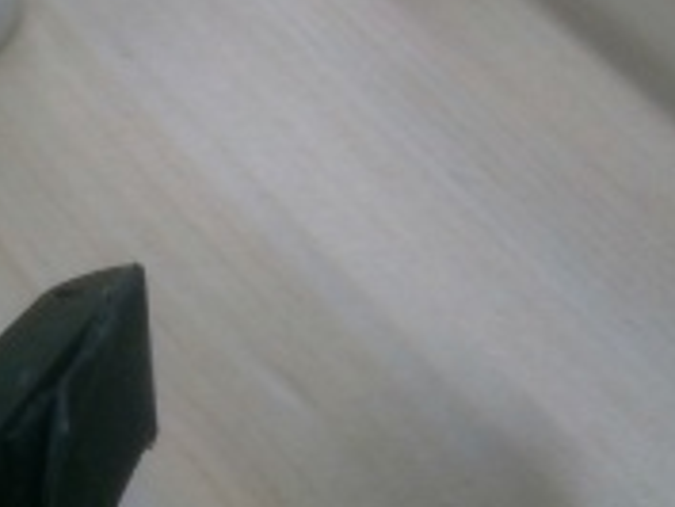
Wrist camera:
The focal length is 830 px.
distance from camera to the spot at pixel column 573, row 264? It's about 0.148 meters away.
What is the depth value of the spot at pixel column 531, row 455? Approximately 0.138 meters.
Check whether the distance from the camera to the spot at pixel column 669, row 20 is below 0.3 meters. Yes.
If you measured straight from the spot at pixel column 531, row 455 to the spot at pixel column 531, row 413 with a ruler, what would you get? Roughly 0.007 meters in a straight line.
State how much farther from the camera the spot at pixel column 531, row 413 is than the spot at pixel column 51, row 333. Estimated 0.060 meters.
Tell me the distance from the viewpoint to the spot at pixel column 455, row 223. Looks like 0.150 meters.
